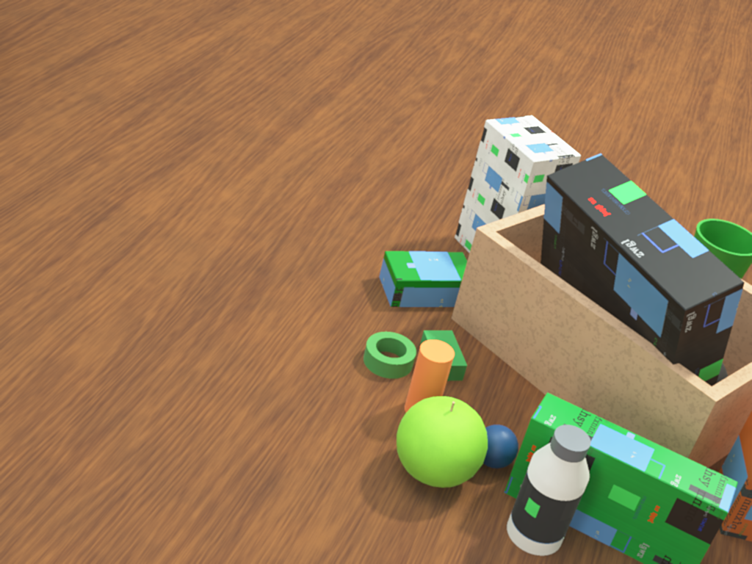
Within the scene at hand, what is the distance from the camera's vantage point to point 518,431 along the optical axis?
0.997m

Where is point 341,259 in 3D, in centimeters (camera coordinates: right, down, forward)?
(-3.9, -2.6, 118.1)

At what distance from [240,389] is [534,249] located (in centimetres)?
37.3

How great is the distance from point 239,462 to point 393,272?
30.6 centimetres

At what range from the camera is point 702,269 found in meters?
0.904

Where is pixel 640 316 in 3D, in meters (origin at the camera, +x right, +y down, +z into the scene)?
(0.245, 0.032, 0.945)

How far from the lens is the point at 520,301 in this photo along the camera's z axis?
104.0 cm

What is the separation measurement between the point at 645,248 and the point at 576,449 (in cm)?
21.5

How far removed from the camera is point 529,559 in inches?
34.17

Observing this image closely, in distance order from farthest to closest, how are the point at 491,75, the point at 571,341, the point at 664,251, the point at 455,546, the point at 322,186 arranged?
the point at 491,75
the point at 322,186
the point at 571,341
the point at 664,251
the point at 455,546

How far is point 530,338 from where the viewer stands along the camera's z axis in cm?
104.3

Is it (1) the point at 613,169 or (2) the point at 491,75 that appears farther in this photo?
(2) the point at 491,75

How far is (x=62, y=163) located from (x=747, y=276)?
873 millimetres

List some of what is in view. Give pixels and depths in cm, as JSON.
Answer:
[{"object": "box", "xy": [639, 264], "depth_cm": 91.4}]

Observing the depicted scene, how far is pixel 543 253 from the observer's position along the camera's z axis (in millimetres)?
1079

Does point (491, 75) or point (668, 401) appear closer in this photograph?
point (668, 401)

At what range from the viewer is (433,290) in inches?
44.19

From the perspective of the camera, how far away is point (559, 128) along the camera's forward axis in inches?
62.05
